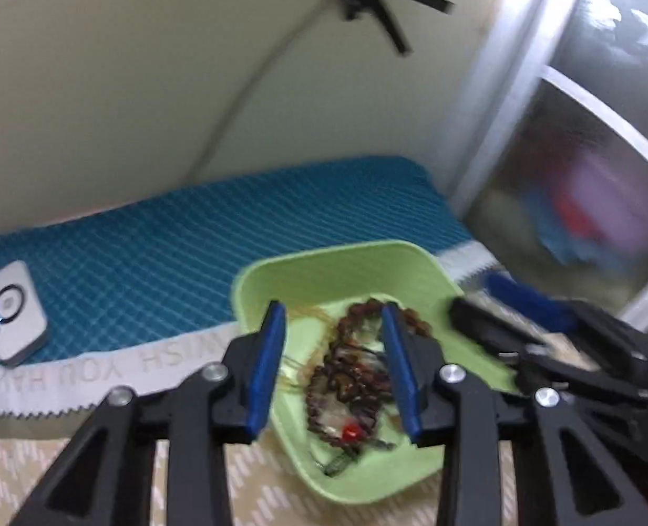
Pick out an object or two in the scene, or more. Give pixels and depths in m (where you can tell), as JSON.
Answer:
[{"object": "blue mat", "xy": [171, 246], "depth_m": 0.275}, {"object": "glass door", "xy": [617, 141]}, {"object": "green tray", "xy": [323, 273], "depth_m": 0.252}]

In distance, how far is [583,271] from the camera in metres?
0.401

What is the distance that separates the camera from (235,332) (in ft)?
0.782

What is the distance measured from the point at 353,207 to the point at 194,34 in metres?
0.257

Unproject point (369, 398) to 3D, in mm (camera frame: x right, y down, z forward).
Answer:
(30, 93, 208)

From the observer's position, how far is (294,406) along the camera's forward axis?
20.6 cm

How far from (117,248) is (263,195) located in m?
0.161

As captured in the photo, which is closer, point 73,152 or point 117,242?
point 73,152

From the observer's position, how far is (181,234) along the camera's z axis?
288mm

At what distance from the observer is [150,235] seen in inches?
10.77

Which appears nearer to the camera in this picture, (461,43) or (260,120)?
(260,120)

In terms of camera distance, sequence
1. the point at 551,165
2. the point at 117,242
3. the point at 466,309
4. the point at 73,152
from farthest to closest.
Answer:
the point at 551,165 > the point at 117,242 > the point at 73,152 > the point at 466,309

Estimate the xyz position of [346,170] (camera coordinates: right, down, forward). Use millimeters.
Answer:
(27, -115, 393)

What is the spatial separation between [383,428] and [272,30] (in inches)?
13.04

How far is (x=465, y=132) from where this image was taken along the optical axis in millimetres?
444

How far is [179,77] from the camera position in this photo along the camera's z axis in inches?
8.61

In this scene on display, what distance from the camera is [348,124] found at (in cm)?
36.1
